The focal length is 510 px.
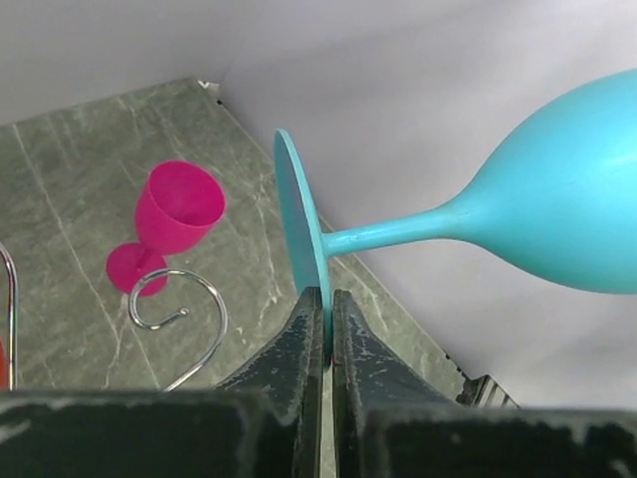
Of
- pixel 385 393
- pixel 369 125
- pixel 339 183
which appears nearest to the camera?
pixel 385 393

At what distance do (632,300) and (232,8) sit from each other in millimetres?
726

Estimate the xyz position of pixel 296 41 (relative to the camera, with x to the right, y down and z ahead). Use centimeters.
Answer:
(-3.5, -31.5, 81.4)

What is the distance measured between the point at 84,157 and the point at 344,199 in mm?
415

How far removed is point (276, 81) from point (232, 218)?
25.9 cm

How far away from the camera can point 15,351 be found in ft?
1.66

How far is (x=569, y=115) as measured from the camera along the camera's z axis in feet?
0.52

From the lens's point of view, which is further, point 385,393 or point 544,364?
point 544,364

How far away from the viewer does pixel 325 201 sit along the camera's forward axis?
916mm

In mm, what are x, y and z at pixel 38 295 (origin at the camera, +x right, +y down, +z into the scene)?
(-302, 61, 559)

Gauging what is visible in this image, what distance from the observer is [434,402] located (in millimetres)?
71

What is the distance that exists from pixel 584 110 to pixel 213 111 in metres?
0.78

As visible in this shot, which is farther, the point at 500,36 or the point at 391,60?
the point at 391,60

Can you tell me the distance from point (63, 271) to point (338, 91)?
0.48 metres

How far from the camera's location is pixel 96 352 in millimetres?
561

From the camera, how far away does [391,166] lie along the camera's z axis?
0.82m

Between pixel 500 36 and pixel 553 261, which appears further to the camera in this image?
pixel 500 36

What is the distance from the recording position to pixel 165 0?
0.66 metres

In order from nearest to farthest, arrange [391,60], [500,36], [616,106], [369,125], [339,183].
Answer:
[616,106] < [500,36] < [391,60] < [369,125] < [339,183]

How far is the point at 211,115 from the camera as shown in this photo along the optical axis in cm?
86.3

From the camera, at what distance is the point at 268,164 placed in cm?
87.9

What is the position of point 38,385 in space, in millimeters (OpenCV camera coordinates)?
(-277, 145, 514)

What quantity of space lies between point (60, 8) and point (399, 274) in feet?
2.05
